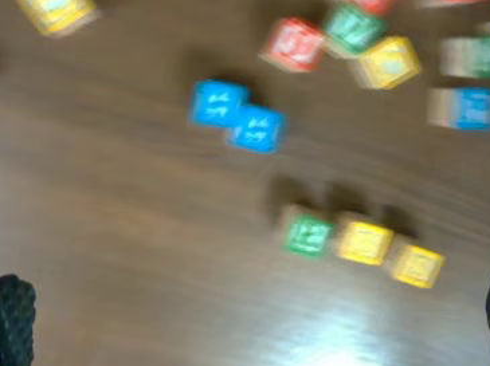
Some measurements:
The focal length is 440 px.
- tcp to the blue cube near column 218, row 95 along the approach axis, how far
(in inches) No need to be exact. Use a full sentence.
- Along the gripper's pointing direction, the blue cube near column 218, row 95 lies ahead of the fingertips by 9 in.
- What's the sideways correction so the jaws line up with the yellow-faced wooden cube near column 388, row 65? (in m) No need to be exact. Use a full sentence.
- For the fingers to line up with the yellow-faced wooden cube near column 388, row 65, the hand should shift 0.11 m to the right.
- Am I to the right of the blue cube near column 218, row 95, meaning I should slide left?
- yep
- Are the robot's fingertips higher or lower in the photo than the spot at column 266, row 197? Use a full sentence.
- In the photo, the robot's fingertips appear lower than the spot at column 266, row 197.
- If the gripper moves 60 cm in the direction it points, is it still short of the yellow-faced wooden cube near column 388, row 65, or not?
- nope
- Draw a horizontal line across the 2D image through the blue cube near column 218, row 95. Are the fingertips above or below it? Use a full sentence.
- The fingertips appear below the blue cube near column 218, row 95 in the 2D image.
